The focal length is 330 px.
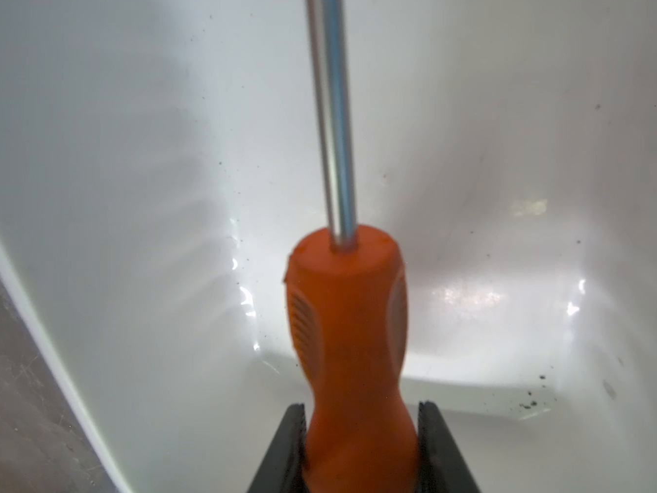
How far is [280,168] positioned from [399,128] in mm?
45

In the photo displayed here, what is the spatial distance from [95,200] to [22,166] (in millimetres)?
17

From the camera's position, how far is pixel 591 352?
0.105 meters

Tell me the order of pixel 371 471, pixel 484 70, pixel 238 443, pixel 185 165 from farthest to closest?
1. pixel 238 443
2. pixel 185 165
3. pixel 484 70
4. pixel 371 471

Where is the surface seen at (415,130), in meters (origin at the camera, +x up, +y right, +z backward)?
(0.036, 0.029, -0.105)

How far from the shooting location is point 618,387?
3.62 inches

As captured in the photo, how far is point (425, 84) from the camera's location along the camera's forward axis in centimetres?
9.8

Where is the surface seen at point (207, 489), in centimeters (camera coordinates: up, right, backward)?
(-8.6, -4.4, -13.7)

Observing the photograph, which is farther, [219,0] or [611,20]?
[219,0]

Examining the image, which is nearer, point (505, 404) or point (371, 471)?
point (371, 471)

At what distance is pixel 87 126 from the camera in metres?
0.101

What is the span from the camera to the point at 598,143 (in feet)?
0.279

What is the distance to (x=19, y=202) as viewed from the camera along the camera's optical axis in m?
0.092

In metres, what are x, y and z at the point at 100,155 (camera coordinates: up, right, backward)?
(0.025, -0.065, -0.105)

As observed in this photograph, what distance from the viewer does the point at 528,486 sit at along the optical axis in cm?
11.8

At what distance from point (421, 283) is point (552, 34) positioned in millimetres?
86

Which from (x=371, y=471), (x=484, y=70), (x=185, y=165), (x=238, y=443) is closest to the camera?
(x=371, y=471)

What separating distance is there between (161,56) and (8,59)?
1.49 inches

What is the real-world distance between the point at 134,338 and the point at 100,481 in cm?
26.1

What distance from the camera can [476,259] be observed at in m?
0.116

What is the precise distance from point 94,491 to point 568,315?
382 millimetres

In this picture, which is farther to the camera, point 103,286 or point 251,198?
point 251,198

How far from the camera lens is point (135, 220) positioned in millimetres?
116
